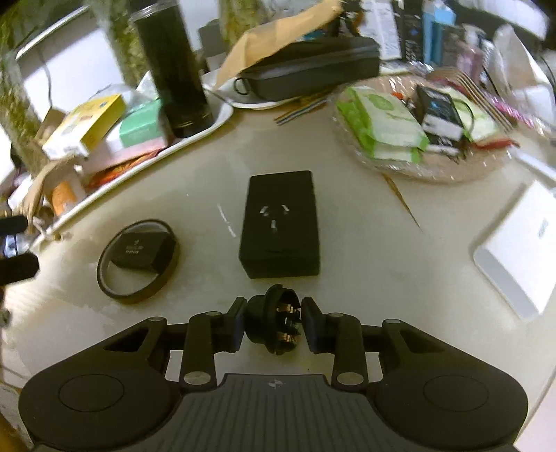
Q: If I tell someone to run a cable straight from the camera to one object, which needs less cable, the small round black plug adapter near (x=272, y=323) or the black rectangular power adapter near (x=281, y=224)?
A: the small round black plug adapter
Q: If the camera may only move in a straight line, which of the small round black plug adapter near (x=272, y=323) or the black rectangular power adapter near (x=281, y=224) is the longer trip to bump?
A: the black rectangular power adapter
